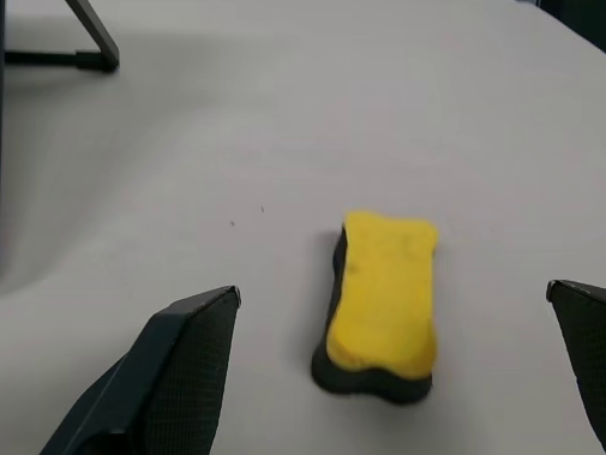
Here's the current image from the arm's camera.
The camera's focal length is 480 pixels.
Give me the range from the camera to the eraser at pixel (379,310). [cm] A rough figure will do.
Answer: The depth is 14 centimetres.
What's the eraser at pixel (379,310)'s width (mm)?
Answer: 32 millimetres wide.
